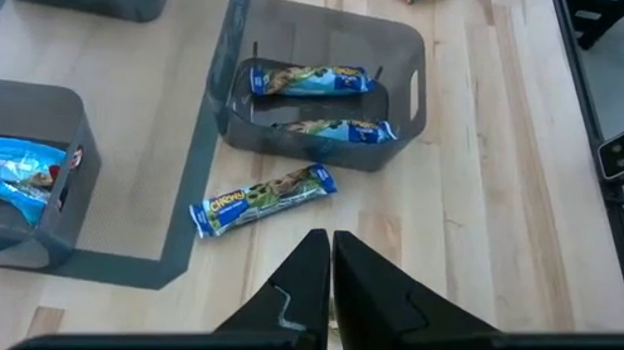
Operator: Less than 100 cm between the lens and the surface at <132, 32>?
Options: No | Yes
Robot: Yes
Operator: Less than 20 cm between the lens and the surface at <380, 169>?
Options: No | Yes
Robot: No
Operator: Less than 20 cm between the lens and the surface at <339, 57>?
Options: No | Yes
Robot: No
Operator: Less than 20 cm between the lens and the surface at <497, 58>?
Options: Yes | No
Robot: No
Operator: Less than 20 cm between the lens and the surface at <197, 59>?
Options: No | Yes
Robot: No
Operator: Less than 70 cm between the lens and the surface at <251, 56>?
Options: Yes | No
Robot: Yes
